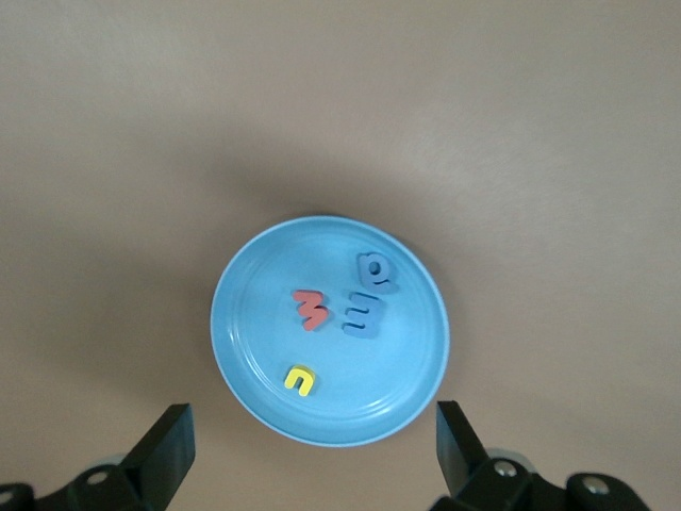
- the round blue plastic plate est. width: 7.7 inches.
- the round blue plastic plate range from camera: 13.8 inches.
